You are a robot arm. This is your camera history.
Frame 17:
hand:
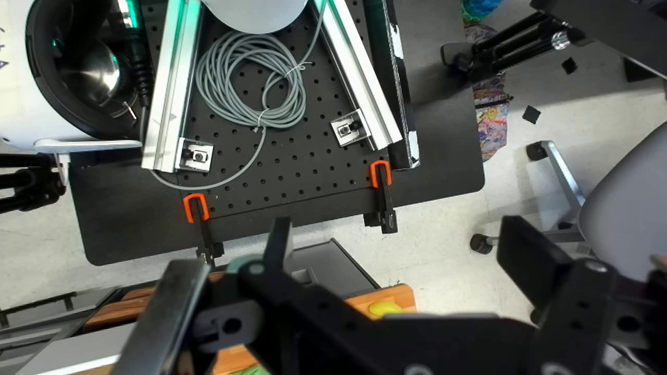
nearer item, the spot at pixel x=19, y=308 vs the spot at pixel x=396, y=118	spot at pixel x=396, y=118
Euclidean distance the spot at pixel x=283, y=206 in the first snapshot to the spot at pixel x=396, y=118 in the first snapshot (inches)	8.2
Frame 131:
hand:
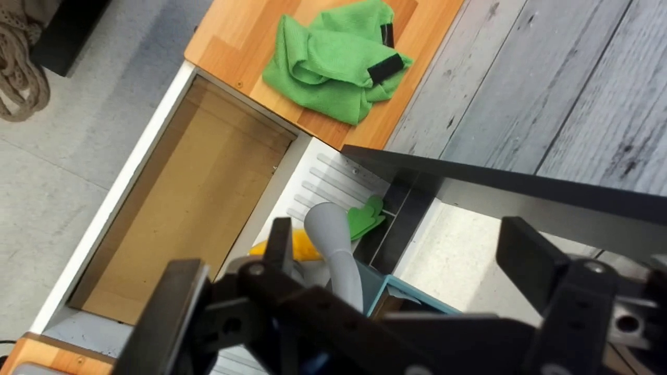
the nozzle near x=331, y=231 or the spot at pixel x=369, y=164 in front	nozzle near x=331, y=231
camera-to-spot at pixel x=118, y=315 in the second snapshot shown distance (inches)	19.0
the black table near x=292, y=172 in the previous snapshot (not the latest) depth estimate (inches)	21.6
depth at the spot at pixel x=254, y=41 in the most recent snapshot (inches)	16.0
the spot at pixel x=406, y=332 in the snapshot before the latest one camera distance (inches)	3.4
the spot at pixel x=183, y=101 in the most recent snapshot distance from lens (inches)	18.7
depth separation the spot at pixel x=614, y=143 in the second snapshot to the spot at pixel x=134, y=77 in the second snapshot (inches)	26.1
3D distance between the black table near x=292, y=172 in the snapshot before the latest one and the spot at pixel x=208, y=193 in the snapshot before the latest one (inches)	4.7
